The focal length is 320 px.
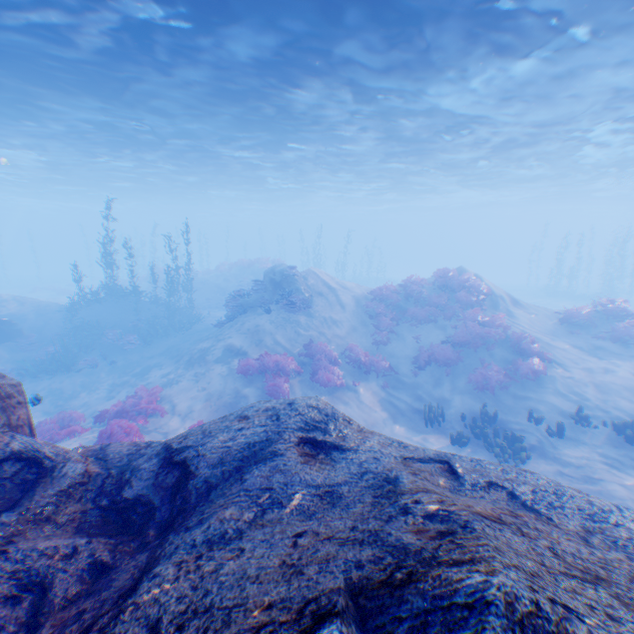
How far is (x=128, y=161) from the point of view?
88.6 feet

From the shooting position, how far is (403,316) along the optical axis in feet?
58.4

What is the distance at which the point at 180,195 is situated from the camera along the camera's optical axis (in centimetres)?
4651

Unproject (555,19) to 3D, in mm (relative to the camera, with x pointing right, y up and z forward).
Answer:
(7234, 9016, 9690)

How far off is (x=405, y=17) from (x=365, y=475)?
493 inches

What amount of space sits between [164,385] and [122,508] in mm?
11448

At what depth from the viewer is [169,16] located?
9616 mm

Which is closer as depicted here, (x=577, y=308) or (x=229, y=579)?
(x=229, y=579)

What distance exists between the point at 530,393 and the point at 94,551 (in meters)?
14.4

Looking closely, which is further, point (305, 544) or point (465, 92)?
point (465, 92)

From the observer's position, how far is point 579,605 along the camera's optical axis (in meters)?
2.20

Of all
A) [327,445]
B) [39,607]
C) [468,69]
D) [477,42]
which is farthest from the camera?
[468,69]

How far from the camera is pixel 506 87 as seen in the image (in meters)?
13.9

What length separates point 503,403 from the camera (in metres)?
12.8

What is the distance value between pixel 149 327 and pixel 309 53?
1830 cm

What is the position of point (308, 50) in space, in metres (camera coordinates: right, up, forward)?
(-0.32, 9.43, 11.29)

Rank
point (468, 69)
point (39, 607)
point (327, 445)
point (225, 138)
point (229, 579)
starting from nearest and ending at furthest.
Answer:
point (229, 579), point (39, 607), point (327, 445), point (468, 69), point (225, 138)

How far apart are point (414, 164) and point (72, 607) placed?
31230 millimetres

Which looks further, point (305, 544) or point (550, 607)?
point (305, 544)

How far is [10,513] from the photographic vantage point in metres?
3.74

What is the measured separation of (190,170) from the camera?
99.3ft

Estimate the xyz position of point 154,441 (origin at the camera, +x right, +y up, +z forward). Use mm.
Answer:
(-2802, -2151, 5497)

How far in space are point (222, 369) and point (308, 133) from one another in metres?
15.3
